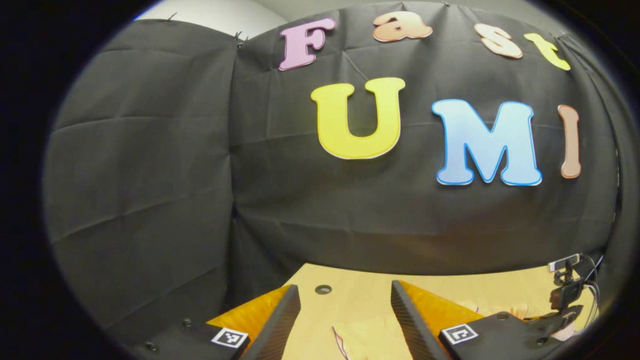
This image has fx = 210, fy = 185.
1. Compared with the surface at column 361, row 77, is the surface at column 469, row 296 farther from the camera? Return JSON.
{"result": false}
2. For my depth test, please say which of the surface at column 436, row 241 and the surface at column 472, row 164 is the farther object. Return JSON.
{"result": "surface at column 436, row 241"}
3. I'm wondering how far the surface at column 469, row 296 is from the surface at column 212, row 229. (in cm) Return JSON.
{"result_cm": 68.4}
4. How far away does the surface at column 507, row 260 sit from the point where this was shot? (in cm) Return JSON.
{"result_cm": 29.9}
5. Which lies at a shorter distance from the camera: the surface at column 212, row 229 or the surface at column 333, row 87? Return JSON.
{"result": "surface at column 333, row 87"}
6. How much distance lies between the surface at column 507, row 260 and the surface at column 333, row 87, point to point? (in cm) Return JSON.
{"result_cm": 64.6}
